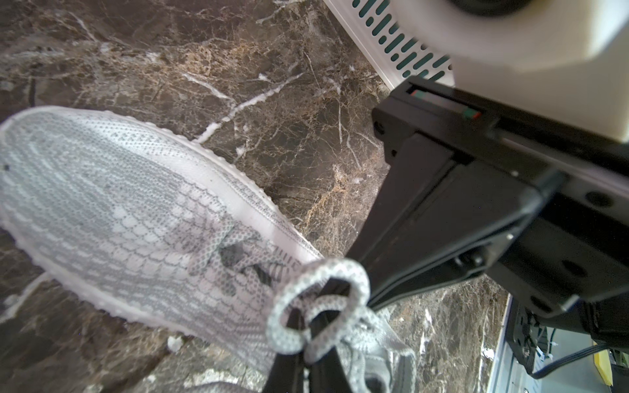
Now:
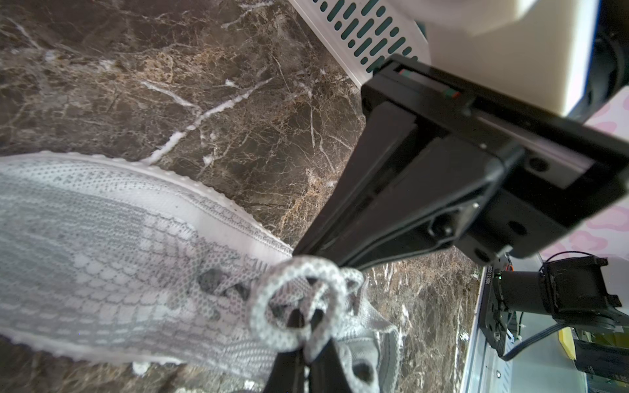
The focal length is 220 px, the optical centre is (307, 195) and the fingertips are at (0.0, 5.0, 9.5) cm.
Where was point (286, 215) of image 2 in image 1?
[312, 210]
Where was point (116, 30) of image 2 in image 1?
[161, 24]
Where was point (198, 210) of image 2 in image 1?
[229, 188]
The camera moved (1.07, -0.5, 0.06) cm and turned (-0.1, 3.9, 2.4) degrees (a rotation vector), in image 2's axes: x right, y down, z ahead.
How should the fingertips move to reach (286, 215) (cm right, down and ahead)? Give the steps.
Same point in image 1: (312, 210)
Lens distortion: small
Corrected for the turn = (312, 210) rotated by (0.1, -3.9, -2.4) degrees = (298, 210)
Parallax in x = 298 - 286 = 12 px
Pixels from centre = 298 - 307 = -9 px
Depth = (focal length × move right - pixels from centre × move ahead) / parallax = (220 × 1.07 - (-9) × 0.06) / 12 = (235.4 - (-0.54)) / 12 = 235.94 / 12 = 19.7 cm
Right of the camera = (x - centre x) × depth / focal length = (286 - 307) × 19.7 / 220 = -1.9 cm
Down from the camera = (y - centre y) × depth / focal length = (215 - 195) × 19.7 / 220 = 1.8 cm
From the fingertips = (right, down, depth) - fingertips = (-1.9, 1.8, 19.7) - (0.0, 5.0, 9.5) = (-1.9, -3.2, 10.2) cm
Between the fingers? no
